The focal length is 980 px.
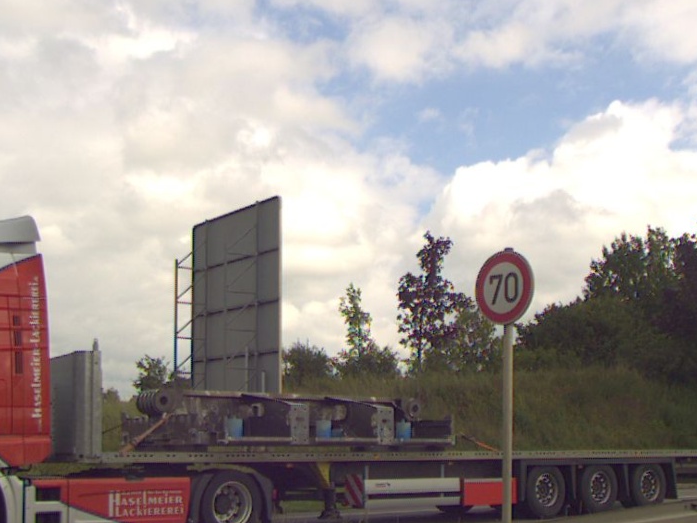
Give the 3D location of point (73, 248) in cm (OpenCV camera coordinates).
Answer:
(-344, -15, 1217)

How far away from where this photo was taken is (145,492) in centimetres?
1199

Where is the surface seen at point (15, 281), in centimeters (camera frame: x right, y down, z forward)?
(-399, 23, 1157)

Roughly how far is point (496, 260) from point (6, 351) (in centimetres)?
601

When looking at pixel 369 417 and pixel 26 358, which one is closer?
pixel 26 358

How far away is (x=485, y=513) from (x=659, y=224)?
43383 mm

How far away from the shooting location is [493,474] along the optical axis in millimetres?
15548

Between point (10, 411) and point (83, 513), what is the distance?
149cm

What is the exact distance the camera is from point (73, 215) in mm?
12129

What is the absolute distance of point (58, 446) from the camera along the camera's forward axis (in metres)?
11.5

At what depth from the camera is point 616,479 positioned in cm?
1752

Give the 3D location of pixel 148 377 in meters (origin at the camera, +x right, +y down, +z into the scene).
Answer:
(-2.55, 1.42, 12.31)

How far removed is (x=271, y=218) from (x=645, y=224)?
3934cm

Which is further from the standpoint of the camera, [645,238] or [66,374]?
[645,238]

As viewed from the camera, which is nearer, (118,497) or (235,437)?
(118,497)

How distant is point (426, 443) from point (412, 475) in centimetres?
59

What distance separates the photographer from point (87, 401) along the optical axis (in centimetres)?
1177

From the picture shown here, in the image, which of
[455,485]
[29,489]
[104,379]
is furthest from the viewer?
[455,485]

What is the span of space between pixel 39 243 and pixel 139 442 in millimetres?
2682

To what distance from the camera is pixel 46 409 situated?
37.5ft

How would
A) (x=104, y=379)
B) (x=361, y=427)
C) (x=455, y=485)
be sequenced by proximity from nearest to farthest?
(x=104, y=379) → (x=361, y=427) → (x=455, y=485)

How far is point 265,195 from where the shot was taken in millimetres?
20424

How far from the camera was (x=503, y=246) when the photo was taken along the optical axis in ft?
28.1
